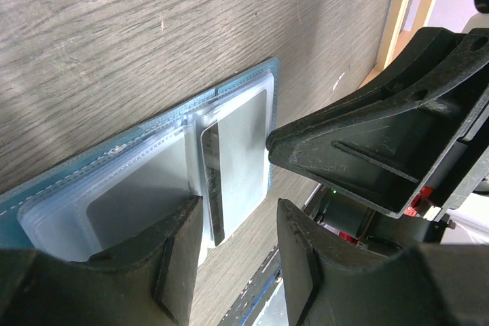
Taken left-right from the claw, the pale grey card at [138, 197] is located 0.04 metres to the left.
